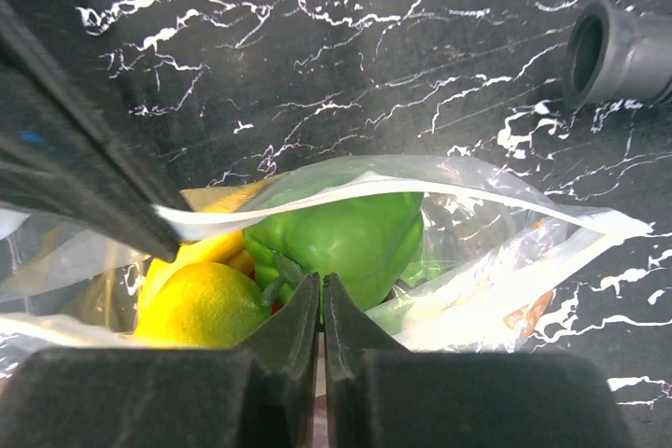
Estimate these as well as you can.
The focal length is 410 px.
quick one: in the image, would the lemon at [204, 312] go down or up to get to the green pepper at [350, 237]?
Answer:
up
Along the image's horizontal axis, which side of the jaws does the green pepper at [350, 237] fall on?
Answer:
right
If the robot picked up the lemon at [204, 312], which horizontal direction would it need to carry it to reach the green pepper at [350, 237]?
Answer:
right
